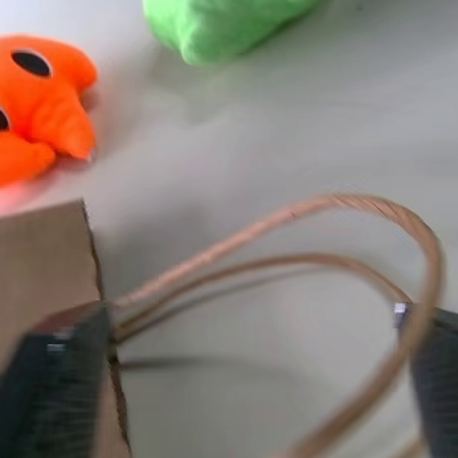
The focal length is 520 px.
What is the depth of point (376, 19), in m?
0.24
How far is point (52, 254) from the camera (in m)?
0.20
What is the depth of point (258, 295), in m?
0.18
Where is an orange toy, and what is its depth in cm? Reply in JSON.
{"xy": [11, 113], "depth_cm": 25.1}
